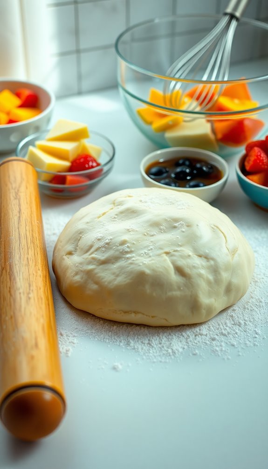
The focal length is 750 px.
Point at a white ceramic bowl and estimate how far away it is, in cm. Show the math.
Pixel: (187, 153)
Opposite edges: (141, 161), (227, 178)
Span in pixels = √((227 - 141)² + (178 - 161)²) = 88 px
True span ≈ 11.7 cm
Distance from the camera = focal length × true span / span in pixels = 750 × 11.7 / 88 = 99.7 cm
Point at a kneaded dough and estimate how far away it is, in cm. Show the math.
Pixel: (152, 258)
Opposite edges: (54, 255), (253, 262)
Span in pixels = √((253 - 54)² + (262 - 255)²) = 199 px
True span ≈ 22.0 cm
Distance from the camera = focal length × true span / span in pixels = 750 × 22.0 / 199 = 82.9 cm
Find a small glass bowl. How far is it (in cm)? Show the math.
Pixel: (88, 173)
Opposite edges: (17, 155), (112, 167)
Span in pixels = √((112 - 17)² + (167 - 155)²) = 96 px
True span ≈ 13.0 cm
Distance from the camera = focal length × true span / span in pixels = 750 × 13.0 / 96 = 101.6 cm
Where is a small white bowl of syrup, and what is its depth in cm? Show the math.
Pixel: (185, 171)
Opposite edges: (140, 164), (228, 176)
Span in pixels = √((228 - 140)² + (176 - 164)²) = 89 px
True span ≈ 11.7 cm
Distance from the camera = focal length × true span / span in pixels = 750 × 11.7 / 89 = 98.6 cm
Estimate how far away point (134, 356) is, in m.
0.80
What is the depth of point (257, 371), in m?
0.79
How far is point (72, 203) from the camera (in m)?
1.01
